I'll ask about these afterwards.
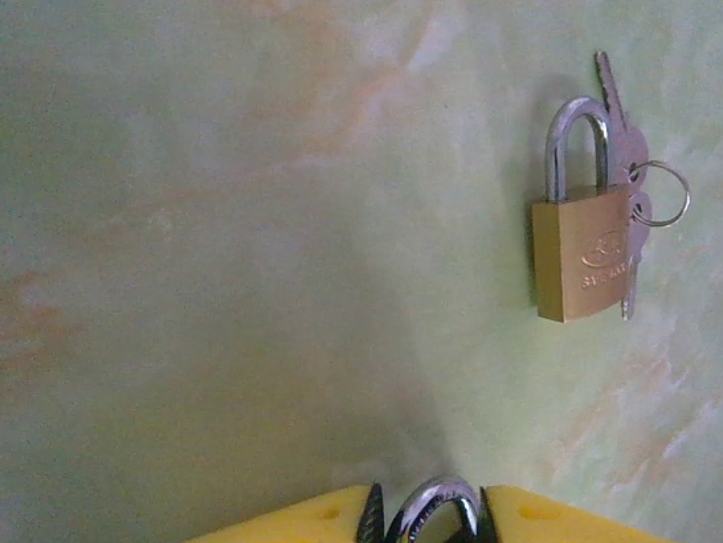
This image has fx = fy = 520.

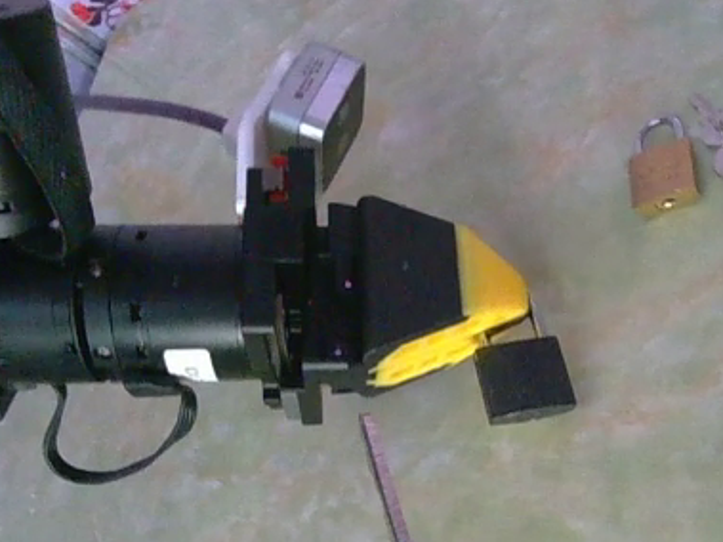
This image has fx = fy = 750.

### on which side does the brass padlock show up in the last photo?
right

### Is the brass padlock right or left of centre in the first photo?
right

